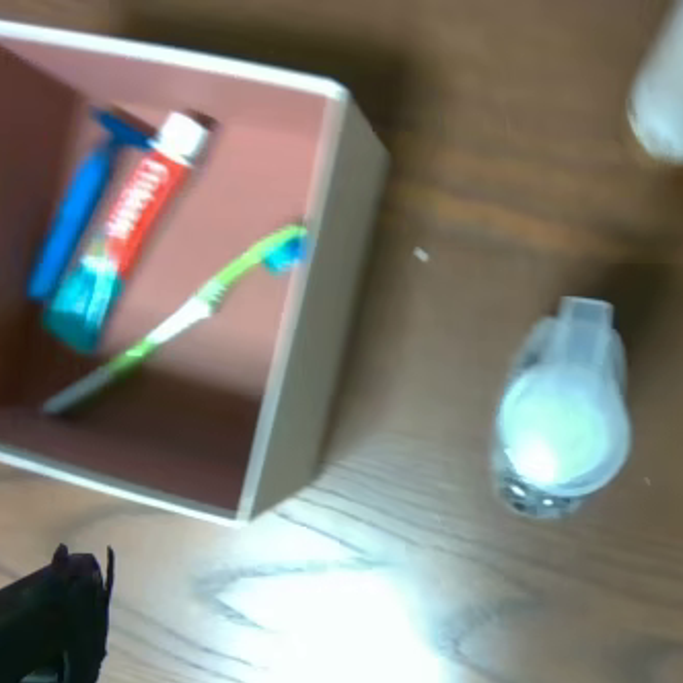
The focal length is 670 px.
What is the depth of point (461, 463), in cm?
35.9
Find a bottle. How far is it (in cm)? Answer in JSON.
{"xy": [564, 422], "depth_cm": 18.0}
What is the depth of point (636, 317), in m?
0.345
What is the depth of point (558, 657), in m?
0.353
